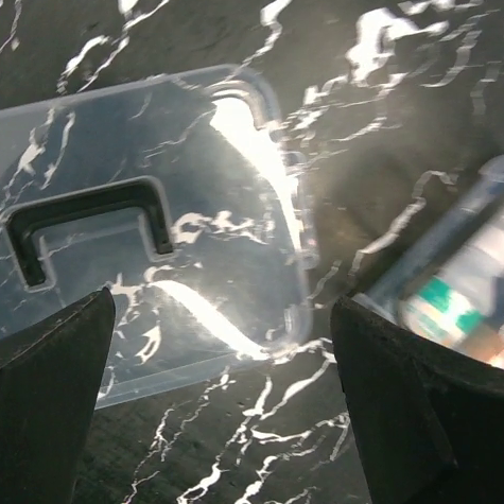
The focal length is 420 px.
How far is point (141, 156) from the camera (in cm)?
22.7
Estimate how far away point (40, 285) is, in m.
0.216
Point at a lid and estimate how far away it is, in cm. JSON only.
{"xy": [153, 190], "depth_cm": 21.1}
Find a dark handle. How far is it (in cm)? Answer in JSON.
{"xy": [31, 218], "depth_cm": 20.5}
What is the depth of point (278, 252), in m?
0.253
